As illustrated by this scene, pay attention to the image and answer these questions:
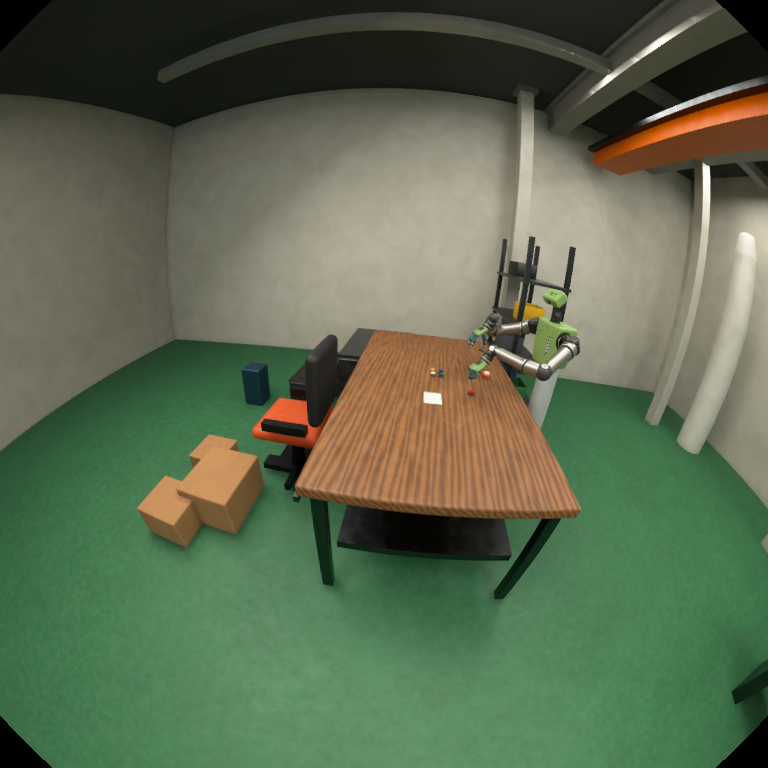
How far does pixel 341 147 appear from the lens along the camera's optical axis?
344.0 cm

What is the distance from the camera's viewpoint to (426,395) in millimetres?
1746

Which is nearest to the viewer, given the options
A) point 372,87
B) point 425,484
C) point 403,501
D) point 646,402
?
point 403,501

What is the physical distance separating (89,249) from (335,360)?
4.282m

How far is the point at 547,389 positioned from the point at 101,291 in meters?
5.650

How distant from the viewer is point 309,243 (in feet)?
13.488

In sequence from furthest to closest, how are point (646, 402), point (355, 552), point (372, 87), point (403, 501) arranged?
1. point (646, 402)
2. point (372, 87)
3. point (355, 552)
4. point (403, 501)

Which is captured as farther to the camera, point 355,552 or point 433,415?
point 355,552

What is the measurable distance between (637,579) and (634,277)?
4.548m

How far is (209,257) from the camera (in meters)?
4.308

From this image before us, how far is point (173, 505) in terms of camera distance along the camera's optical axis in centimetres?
148.3

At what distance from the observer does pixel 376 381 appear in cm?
188.4

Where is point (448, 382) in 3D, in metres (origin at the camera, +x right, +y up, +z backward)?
(0.417, 0.010, -1.947)

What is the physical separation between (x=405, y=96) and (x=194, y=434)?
508.6 cm

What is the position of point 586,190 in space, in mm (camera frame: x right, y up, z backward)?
(3032, 2897, -3220)

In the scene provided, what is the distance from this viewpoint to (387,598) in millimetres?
1385

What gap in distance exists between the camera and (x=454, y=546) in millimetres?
1342

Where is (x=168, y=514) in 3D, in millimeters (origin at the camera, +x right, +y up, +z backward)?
(-1304, -790, -1411)

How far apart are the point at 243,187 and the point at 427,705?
19.483ft

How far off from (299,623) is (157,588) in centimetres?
88.1

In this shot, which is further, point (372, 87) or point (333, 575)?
point (372, 87)

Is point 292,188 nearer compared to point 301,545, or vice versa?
point 301,545

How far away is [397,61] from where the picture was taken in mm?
2223
